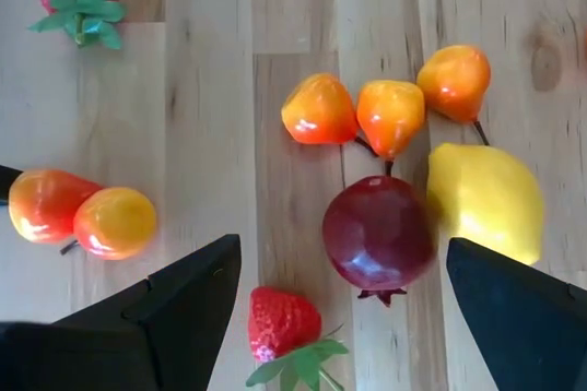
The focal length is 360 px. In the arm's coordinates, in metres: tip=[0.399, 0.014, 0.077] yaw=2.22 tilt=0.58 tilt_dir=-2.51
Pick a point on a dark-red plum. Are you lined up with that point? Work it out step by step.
Dark-red plum: pixel (378, 235)
Where the gripper would land: (340, 262)
Gap right in the image ≈ 0.013 m
Gap up in the image ≈ 0.009 m
Image right, in the arm's axes = (cos(yaw), sin(yaw)) = (cos(2.22), sin(2.22)) = (-0.605, 0.797)
Image up, in the arm's axes = (-sin(yaw), cos(yaw)) = (-0.797, -0.605)
Move = gap right × image right + gap up × image up = 0.013 × (-0.605, 0.797) + 0.009 × (-0.797, -0.605) = (-0.015, 0.005) m
New position = tip + move = (0.399, 0.014) + (-0.015, 0.005) = (0.384, 0.019) m
Length of the move = √((-0.015)² + 0.005²) = 0.016 m
Lined up (within 0.02 m)? 0.016 < 0.02, so yes
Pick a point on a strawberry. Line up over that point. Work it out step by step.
Strawberry: pixel (282, 324)
Where the gripper would land: (340, 262)
Gap right in the image ≈ -0.024 m
Gap up in the image ≈ -0.025 m
Image right, in the arm's axes = (cos(yaw), sin(yaw)) = (cos(2.22), sin(2.22)) = (-0.605, 0.797)
Image up, in the arm's axes = (-sin(yaw), cos(yaw)) = (-0.797, -0.605)
Move = gap right × image right + gap up × image up = -0.024 × (-0.605, 0.797) + (-0.025) × (-0.797, -0.605) = (0.034, -0.004) m
New position = tip + move = (0.399, 0.014) + (0.034, -0.004) = (0.433, 0.010) m
Length of the move = √(0.034² + (-0.004)²) = 0.034 m
Lined up to begin with (within 0.02 m)? 0.034 ≥ 0.02, so no
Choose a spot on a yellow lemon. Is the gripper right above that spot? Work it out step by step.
Yellow lemon: pixel (486, 200)
Where the gripper would land: (340, 262)
Gap right in the image ≈ 0.058 m
Gap up in the image ≈ 0.023 m
Image right, in the arm's axes = (cos(yaw), sin(yaw)) = (cos(2.22), sin(2.22)) = (-0.605, 0.797)
Image up, in the arm's axes = (-sin(yaw), cos(yaw)) = (-0.797, -0.605)
Move = gap right × image right + gap up × image up = 0.058 × (-0.605, 0.797) + 0.023 × (-0.797, -0.605) = (-0.053, 0.032) m
New position = tip + move = (0.399, 0.014) + (-0.053, 0.032) = (0.346, 0.046) m
Length of the move = √((-0.053)² + 0.032²) = 0.062 m
Lined up (within 0.02 m)? 0.062 ≥ 0.02, so no
